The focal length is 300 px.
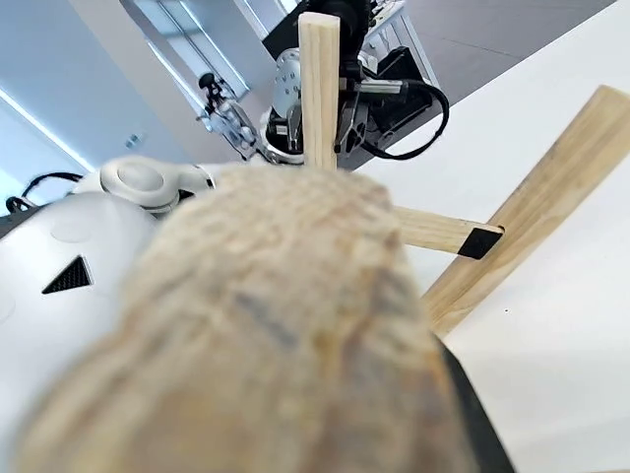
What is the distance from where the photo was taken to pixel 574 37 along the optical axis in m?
0.480

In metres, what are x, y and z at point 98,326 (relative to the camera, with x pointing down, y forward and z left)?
(0.036, 0.155, 0.109)

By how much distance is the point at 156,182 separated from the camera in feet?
0.883

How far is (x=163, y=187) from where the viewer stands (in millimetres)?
267

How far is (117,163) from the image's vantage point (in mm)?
277

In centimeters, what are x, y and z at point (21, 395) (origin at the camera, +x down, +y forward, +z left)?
(6.6, 14.0, 13.8)

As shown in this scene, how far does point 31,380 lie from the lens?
142 mm

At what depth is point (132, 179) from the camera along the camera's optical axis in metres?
0.264

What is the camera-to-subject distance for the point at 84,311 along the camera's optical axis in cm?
15.6

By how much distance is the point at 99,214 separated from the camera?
19.0 cm

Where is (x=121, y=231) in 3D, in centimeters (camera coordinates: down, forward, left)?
(-1.6, 18.9, 11.9)

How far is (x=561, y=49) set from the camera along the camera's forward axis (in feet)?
1.580

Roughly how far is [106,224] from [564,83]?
610 millimetres
